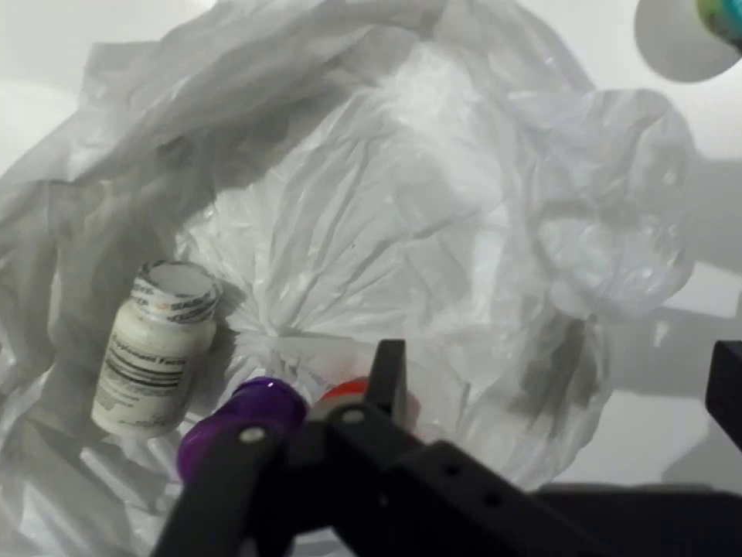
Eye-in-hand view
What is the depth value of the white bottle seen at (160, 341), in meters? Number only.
0.269
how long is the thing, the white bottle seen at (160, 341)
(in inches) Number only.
3.6
